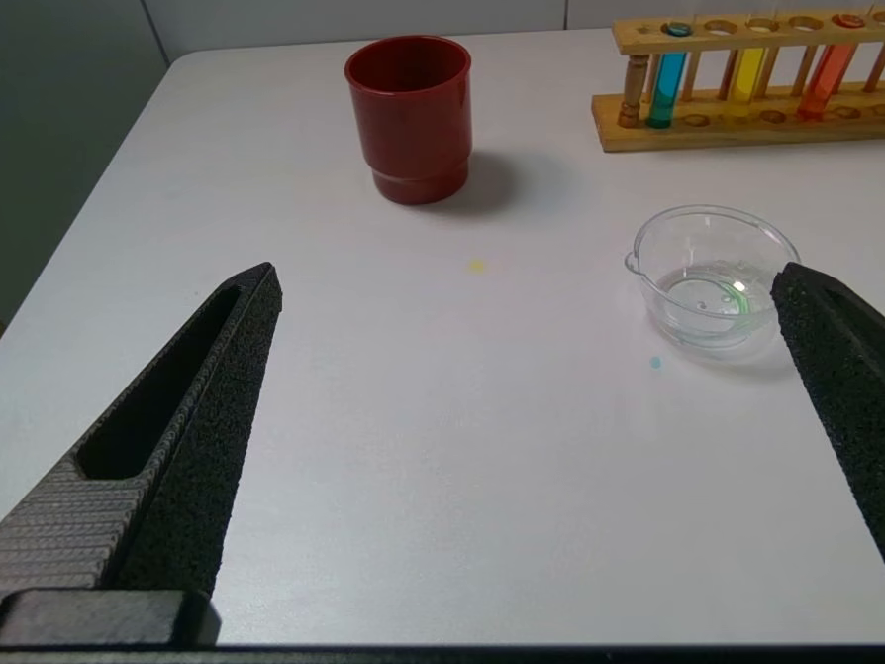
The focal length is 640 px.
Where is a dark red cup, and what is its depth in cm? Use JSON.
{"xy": [406, 70], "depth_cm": 45.1}
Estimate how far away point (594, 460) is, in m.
0.31
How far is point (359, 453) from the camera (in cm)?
31.8
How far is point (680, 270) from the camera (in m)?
0.39
